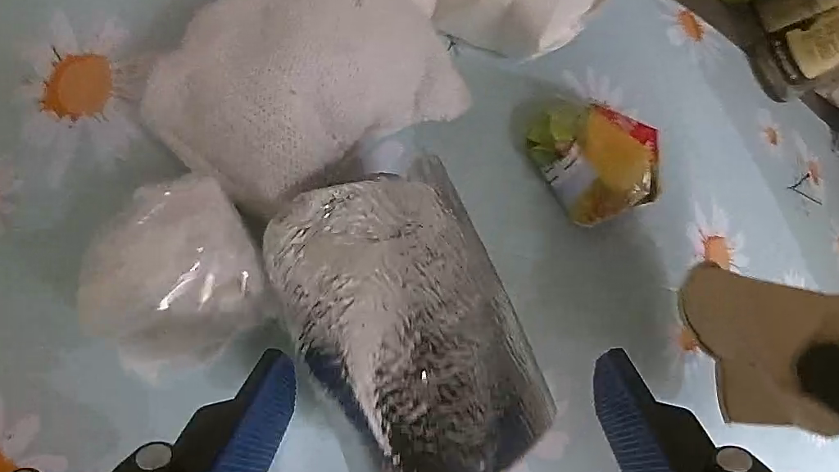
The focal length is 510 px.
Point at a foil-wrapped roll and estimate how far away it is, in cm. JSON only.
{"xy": [397, 311], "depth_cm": 11.2}
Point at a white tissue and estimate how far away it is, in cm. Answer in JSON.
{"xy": [320, 60], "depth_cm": 12.4}
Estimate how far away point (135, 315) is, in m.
0.102
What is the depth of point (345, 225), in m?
0.120
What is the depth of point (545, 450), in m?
0.185
